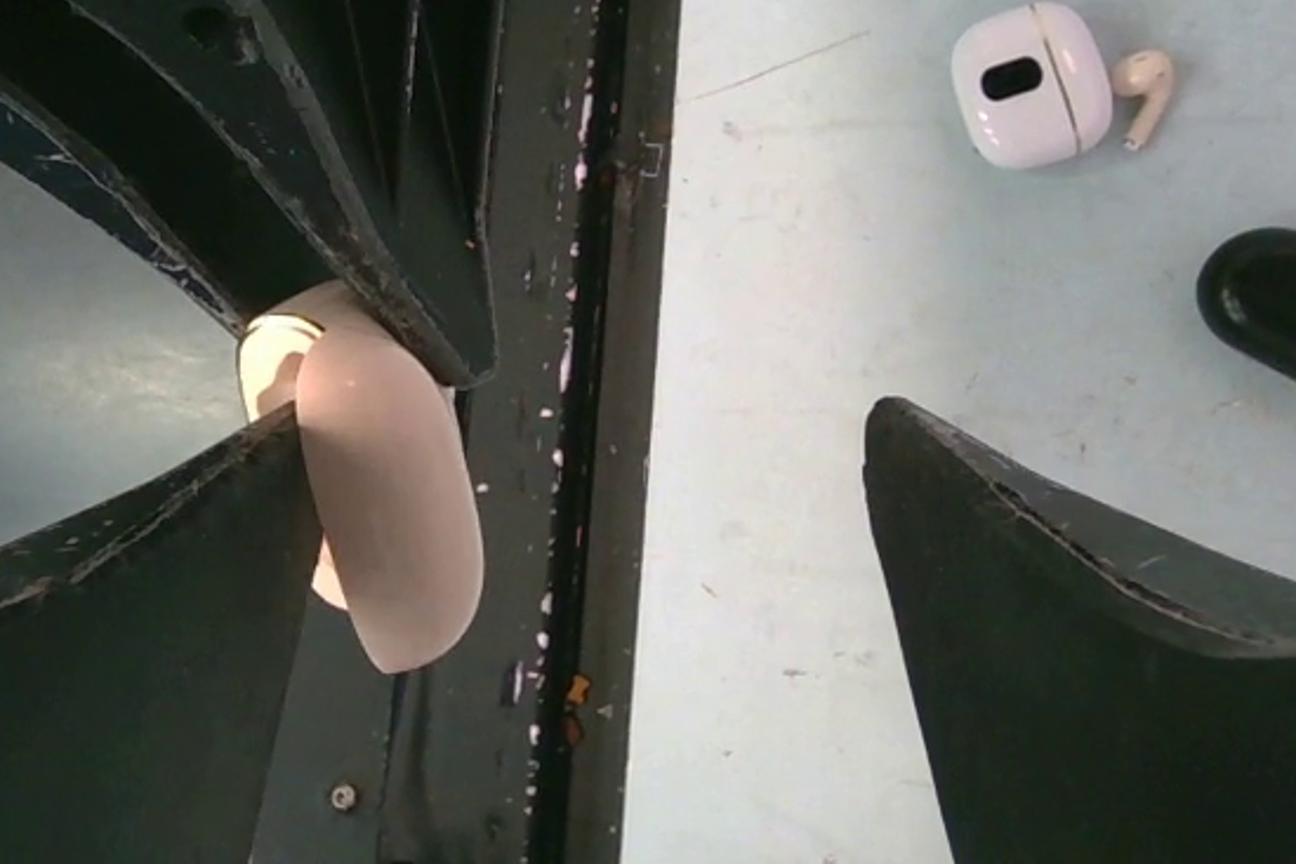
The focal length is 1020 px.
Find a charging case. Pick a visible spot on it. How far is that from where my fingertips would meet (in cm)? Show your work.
Where the fingertips would meet: pixel (592, 422), depth ~ 14.9 cm
Charging case: pixel (1028, 74), depth ~ 32.5 cm
Ahead = object depth - fingertip depth = 32.5 - 14.9 = 17.6 cm
Right of the fingertips ~ 13.9 cm
Down from the fingertips ~ -9.1 cm
Distance = sqrt(ahead**2 + right**2 + down**2) = sqrt(17.6**2 + 13.9**2 + (-9.1)**2) = 24.2 cm
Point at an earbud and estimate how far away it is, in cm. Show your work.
Location: (1141, 76)
Edge pixels: (1137, 52), (1154, 127)
Size in the image = sqrt((1154 - 1137)**2 + (127 - 52)**2) = 77 px
Real size ~ 2.5 cm
Depth = focal length * real size / size in the image = 1020 * 2.5 / 77 = 33.1 cm
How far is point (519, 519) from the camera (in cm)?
38.4
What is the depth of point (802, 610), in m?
0.344
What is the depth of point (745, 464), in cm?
35.9
